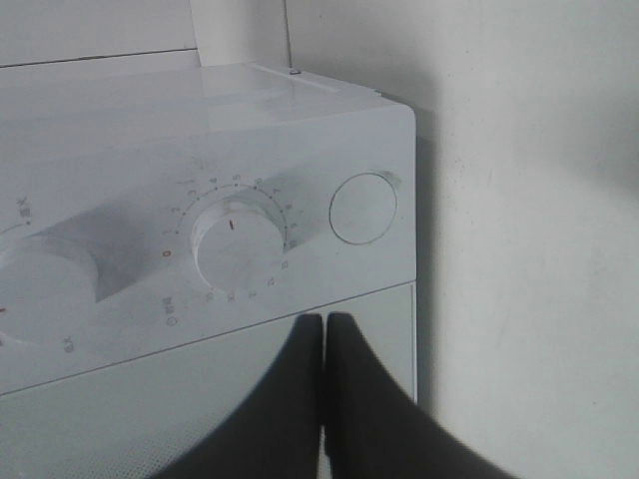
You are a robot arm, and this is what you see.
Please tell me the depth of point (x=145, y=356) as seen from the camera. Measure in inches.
8.8
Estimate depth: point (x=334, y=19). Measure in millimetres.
340
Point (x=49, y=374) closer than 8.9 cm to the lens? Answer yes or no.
No
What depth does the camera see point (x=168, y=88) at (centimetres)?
33.7
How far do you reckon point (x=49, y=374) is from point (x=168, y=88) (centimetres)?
19.9
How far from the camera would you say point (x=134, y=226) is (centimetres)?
20.2
